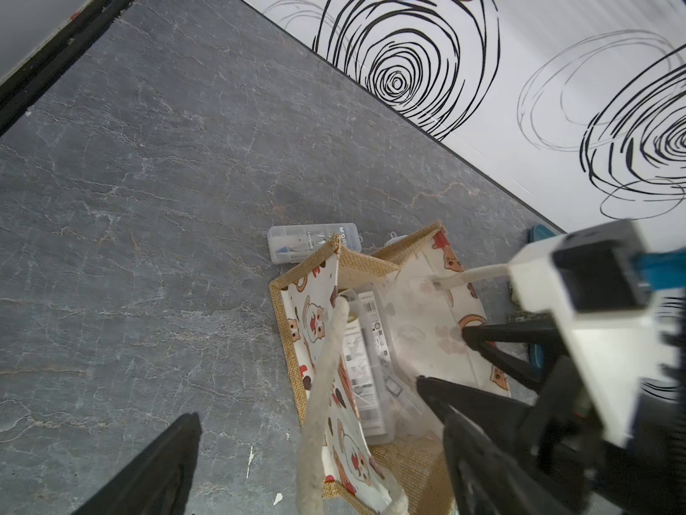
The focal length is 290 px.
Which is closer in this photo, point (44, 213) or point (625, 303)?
point (625, 303)

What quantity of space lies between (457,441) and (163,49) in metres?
0.479

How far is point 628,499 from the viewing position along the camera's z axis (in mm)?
149

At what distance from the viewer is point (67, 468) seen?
0.694ft

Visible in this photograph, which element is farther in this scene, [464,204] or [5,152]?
[464,204]

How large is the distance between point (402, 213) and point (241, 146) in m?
0.261

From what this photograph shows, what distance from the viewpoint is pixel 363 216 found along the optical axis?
17.12 inches

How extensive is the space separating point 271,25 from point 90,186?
0.364 meters

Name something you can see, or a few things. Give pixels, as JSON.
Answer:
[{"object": "rope handle", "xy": [324, 383]}]

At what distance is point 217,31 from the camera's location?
0.402m

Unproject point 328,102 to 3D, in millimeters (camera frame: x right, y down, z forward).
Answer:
(-25, -235, 469)

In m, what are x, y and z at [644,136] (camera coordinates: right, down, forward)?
(0.519, -0.197, 0.543)

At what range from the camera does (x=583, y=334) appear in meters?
0.147

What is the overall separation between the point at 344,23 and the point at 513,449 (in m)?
0.569

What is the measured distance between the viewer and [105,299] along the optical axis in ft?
0.832

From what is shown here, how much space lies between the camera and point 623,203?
2.156 feet

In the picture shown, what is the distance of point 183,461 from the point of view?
80 millimetres

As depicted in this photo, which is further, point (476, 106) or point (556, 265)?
point (476, 106)
